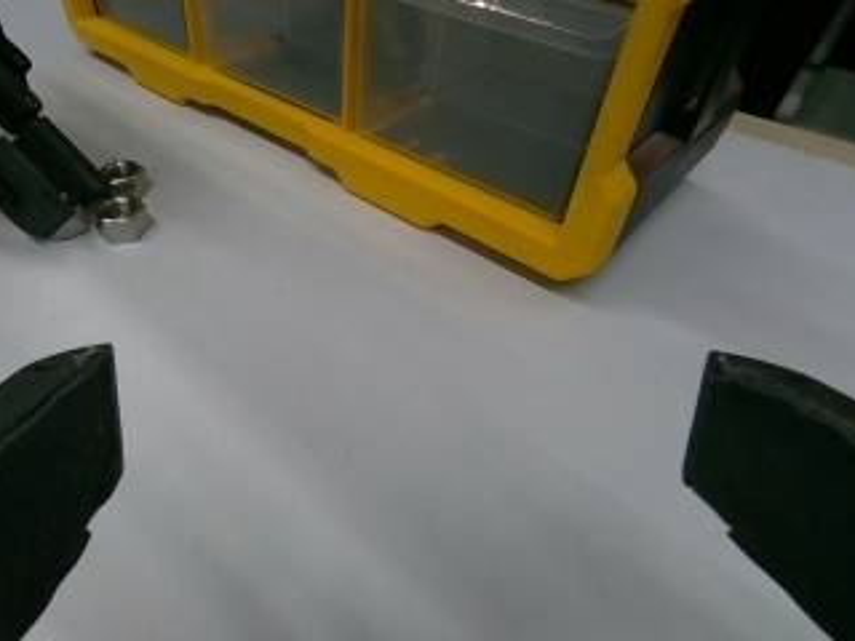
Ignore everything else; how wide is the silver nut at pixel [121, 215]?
About 2.1 centimetres

